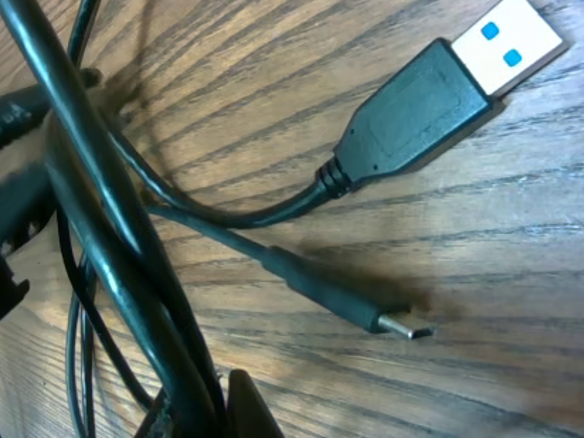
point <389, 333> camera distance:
4.2 in
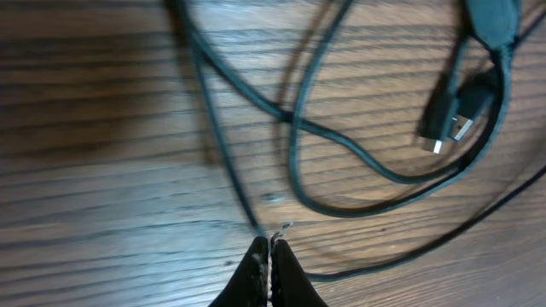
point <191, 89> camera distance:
3.9 in
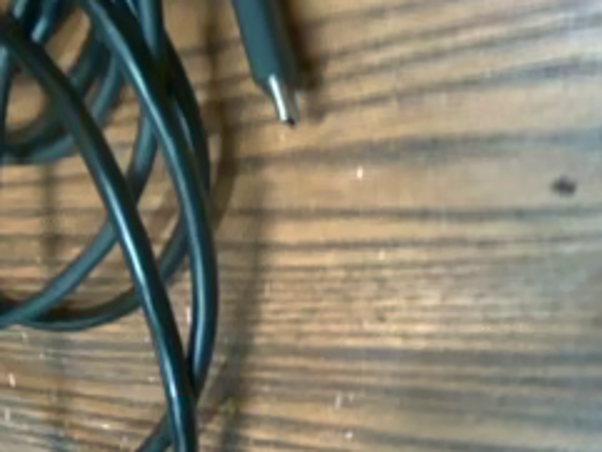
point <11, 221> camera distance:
7.3 in
